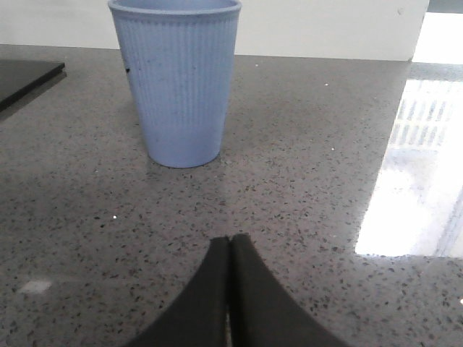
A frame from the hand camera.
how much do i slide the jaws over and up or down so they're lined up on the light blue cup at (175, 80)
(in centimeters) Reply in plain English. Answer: Needs 3.4 cm to the left and 4.4 cm up to point at the light blue cup at (175, 80).
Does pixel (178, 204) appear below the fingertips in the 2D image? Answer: No.
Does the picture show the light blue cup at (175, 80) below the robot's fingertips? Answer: No.
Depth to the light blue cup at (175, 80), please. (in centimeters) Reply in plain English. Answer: Roughly 21.1 cm from the viewpoint.
